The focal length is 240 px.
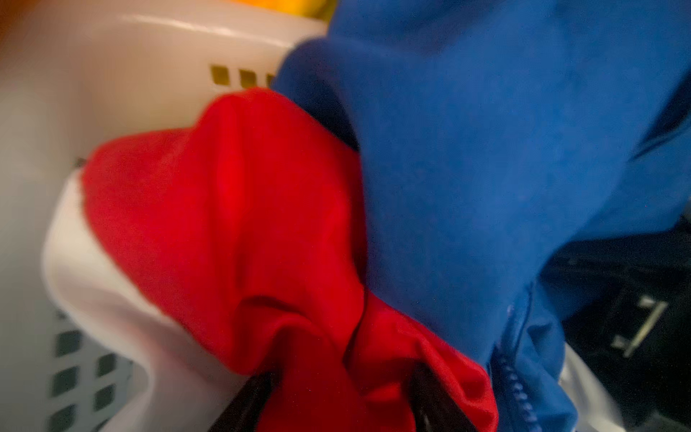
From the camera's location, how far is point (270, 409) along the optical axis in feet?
0.25

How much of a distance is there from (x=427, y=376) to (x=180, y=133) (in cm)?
10.7

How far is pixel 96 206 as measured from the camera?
0.07 meters

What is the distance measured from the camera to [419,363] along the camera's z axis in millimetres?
81

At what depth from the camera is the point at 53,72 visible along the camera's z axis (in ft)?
0.23

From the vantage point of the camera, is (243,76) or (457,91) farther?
(243,76)

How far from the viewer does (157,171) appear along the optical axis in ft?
0.23

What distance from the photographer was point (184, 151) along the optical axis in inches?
2.77

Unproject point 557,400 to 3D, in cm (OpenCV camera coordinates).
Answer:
(9.6, 6.9, 10.6)

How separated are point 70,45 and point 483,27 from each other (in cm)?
11.2

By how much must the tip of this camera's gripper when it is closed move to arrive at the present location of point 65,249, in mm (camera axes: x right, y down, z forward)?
(-73, -47, -31)

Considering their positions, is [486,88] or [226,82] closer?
[486,88]

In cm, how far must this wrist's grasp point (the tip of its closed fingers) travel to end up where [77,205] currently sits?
9.6

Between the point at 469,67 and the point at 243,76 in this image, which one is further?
the point at 243,76

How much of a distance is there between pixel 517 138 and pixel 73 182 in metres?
0.12

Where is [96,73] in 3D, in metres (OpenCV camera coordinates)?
(-0.076, -0.046, 0.075)

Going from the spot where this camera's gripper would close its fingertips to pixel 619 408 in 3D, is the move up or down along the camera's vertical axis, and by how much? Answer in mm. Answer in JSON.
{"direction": "down", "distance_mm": 19}

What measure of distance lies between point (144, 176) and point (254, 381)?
0.07 metres

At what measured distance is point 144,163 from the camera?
69 mm

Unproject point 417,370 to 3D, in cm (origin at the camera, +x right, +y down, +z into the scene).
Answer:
(2.5, 4.3, 8.0)

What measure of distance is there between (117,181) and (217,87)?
1.92 inches

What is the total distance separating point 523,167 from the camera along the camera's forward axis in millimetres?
59

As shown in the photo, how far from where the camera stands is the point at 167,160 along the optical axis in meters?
0.07

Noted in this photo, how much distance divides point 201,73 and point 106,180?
0.05m

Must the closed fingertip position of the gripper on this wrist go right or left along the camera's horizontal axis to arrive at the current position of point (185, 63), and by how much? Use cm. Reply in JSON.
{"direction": "left", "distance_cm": 5.5}
